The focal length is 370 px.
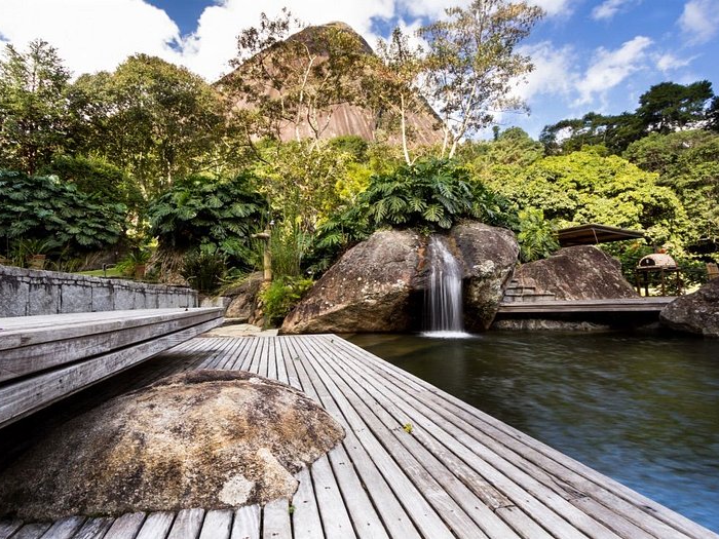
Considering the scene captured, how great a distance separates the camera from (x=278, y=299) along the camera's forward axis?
278 inches

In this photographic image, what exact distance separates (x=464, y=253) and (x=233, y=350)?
4.81 metres

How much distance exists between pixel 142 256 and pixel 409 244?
8737mm

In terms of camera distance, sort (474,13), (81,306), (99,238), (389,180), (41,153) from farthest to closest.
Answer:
(474,13) → (41,153) → (99,238) → (389,180) → (81,306)

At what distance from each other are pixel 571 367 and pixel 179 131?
1639 cm

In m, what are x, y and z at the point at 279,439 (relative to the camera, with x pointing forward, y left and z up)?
(1.44, 0.31, -0.66)

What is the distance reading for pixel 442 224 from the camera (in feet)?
24.2

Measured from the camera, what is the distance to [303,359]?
353 centimetres

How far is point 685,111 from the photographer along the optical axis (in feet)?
95.0

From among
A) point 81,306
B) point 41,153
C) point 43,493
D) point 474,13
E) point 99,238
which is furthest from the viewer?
point 474,13

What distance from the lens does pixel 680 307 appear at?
7.25 metres

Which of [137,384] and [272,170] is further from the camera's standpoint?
[272,170]

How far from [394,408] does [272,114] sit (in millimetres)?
15866

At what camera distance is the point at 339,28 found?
15.2m

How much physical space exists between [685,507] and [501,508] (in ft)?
4.90

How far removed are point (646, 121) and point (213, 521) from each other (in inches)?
1509

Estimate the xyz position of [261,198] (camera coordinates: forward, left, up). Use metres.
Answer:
(10.06, 2.68, 1.93)

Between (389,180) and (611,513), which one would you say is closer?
(611,513)

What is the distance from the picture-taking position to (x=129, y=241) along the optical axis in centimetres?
1224

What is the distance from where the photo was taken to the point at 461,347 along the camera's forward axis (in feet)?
19.5

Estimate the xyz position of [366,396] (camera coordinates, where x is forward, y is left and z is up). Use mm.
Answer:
(2344, -39, -797)

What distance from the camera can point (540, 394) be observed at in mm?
3741

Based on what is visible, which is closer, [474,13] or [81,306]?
[81,306]
